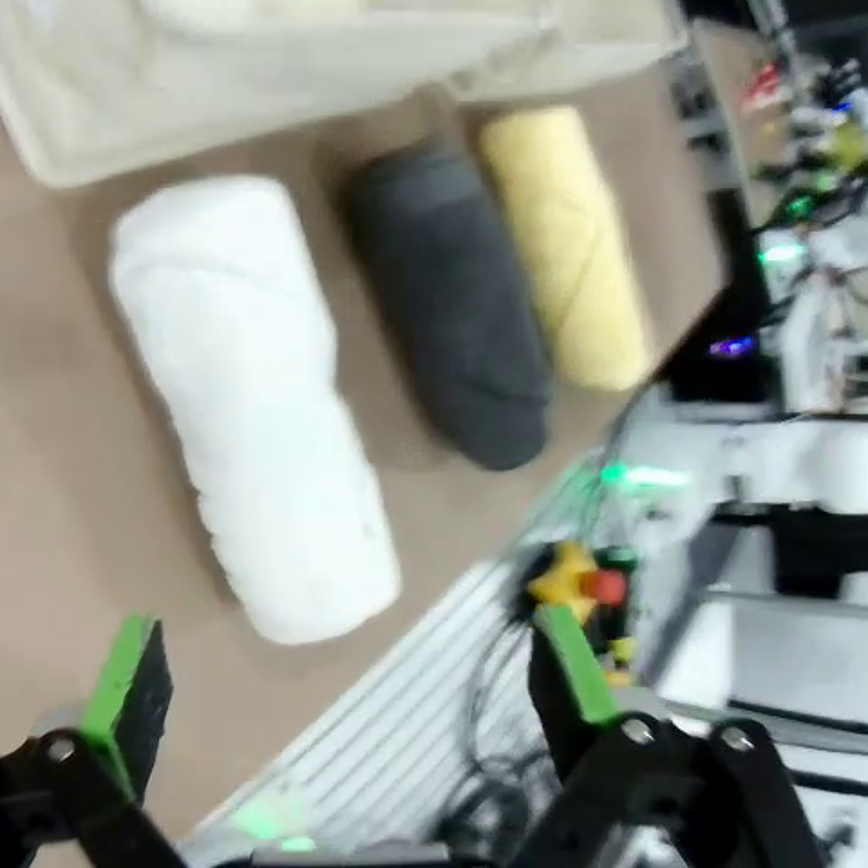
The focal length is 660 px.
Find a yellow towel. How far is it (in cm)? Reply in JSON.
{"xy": [554, 190], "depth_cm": 44.1}
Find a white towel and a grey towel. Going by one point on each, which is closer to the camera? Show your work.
White towel: pixel (214, 275), depth ≈ 24.4 cm
Grey towel: pixel (431, 235), depth ≈ 34.4 cm
Compare the depths: 24.4 < 34.4
Answer: white towel
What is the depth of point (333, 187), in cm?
37.6
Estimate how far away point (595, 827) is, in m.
0.074
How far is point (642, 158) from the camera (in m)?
0.674
